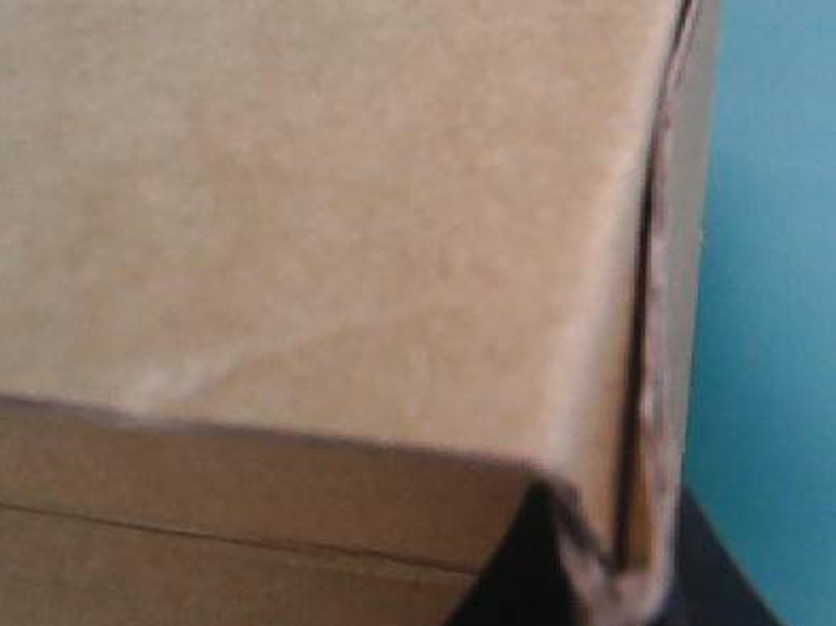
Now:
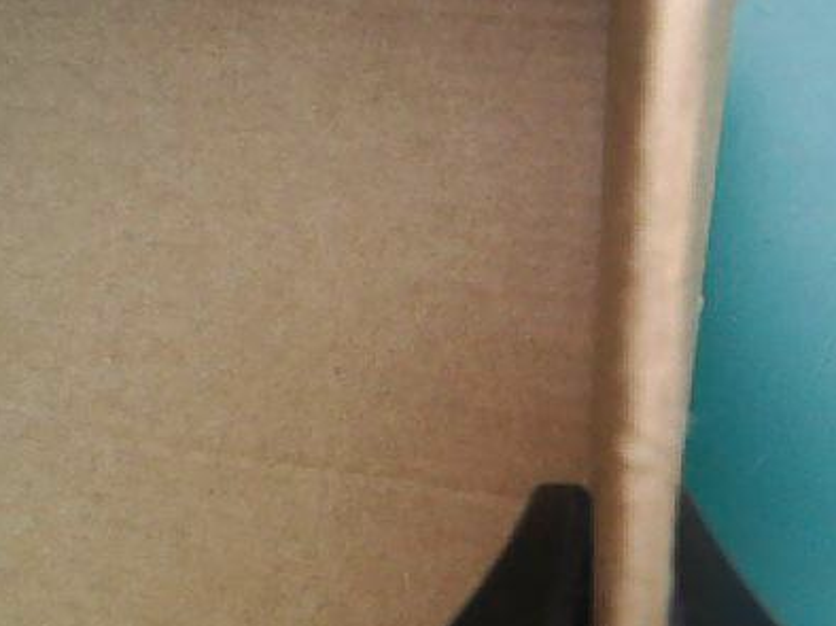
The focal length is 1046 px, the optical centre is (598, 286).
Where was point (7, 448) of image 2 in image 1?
out of view
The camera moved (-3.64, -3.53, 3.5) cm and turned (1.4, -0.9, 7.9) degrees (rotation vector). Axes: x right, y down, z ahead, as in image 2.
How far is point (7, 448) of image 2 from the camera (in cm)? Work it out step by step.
In image 1: out of view, so can't triangulate
Depth ≈ 18.5 cm
